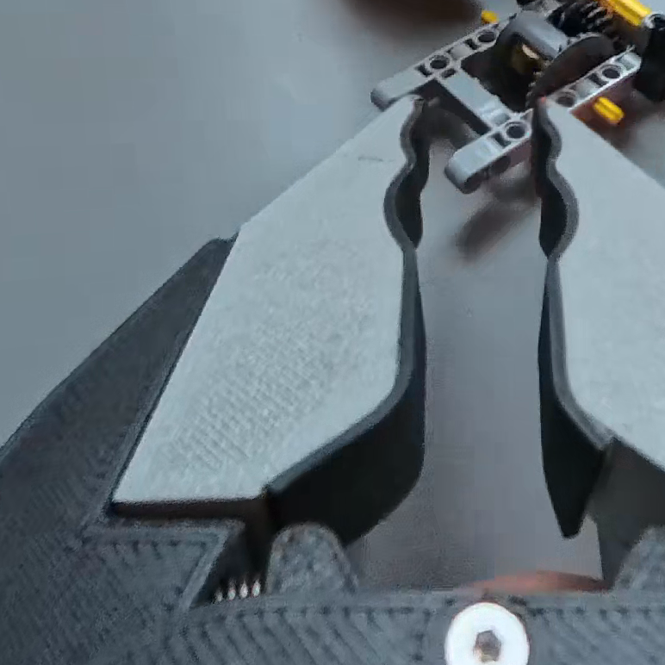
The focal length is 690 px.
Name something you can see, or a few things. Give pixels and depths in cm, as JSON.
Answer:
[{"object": "assembly", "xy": [551, 52], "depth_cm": 15.9}]

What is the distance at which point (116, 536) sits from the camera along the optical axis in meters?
0.072

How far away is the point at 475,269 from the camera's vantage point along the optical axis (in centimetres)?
17.1

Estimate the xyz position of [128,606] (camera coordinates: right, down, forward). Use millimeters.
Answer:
(-15, 20, 67)

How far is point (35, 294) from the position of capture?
0.190 m

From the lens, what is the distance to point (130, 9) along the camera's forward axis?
0.210 meters

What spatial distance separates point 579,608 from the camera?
5.6 centimetres

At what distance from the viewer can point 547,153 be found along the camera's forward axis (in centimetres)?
11.3

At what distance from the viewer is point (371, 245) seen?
9.6 centimetres

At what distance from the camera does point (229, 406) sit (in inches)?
3.13
